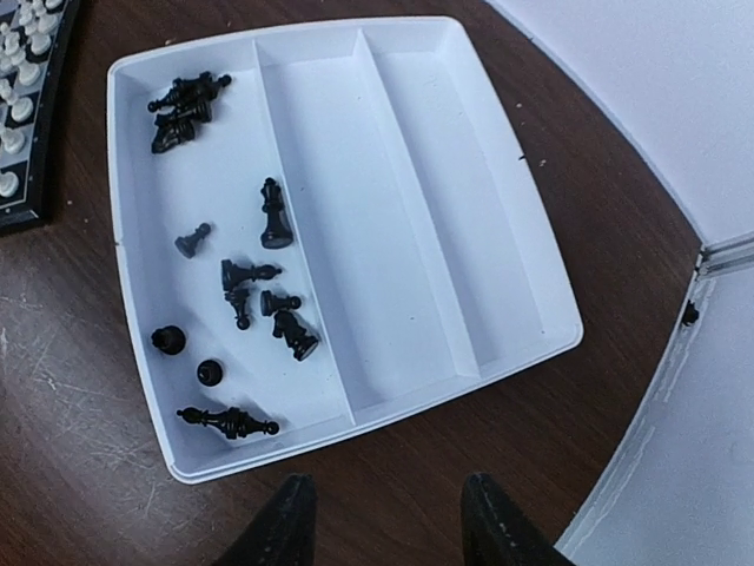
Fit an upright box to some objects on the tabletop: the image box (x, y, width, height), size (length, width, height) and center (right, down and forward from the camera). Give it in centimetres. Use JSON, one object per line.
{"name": "white plastic tray", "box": [108, 18, 475, 465], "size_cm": [27.6, 27.4, 3.8], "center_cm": [-2.2, -5.2, 24.9]}

